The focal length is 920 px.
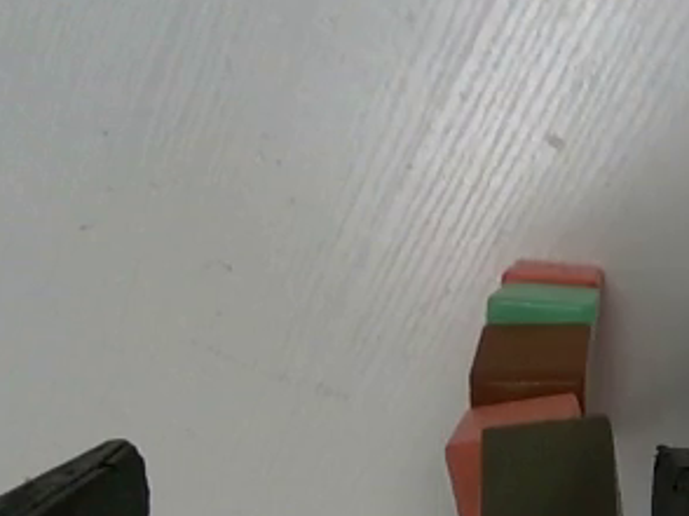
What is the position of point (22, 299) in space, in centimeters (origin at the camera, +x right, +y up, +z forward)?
(-12.5, -1.7, 37.2)

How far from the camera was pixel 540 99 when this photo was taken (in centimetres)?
30.2

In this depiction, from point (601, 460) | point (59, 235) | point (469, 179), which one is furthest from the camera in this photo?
point (59, 235)

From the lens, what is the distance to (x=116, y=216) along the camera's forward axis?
35.5 centimetres

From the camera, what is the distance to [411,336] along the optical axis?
325 mm

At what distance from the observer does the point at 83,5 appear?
0.347 m

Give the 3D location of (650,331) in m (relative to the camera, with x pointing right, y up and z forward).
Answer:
(0.102, -0.024, 0.299)

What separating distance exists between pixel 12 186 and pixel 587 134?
0.706 ft

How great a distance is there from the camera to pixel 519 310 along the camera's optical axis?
0.825 ft

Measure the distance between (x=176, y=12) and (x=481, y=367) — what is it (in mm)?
177

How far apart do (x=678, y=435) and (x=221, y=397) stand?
0.168 metres

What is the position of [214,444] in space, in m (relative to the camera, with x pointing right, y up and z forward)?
(-0.050, -0.072, 0.355)

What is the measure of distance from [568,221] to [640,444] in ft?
0.264

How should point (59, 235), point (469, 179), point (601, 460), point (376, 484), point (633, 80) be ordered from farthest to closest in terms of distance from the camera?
point (59, 235) → point (376, 484) → point (469, 179) → point (633, 80) → point (601, 460)

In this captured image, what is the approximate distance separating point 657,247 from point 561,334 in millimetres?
71

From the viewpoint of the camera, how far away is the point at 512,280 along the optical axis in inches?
11.23

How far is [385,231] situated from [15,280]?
15.1cm

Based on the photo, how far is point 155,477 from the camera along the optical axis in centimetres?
36.5

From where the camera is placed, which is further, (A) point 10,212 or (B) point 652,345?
(A) point 10,212

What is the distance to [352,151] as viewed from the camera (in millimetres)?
324

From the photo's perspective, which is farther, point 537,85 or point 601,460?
point 537,85

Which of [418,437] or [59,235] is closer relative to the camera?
[418,437]

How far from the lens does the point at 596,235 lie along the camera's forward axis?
30.1 centimetres
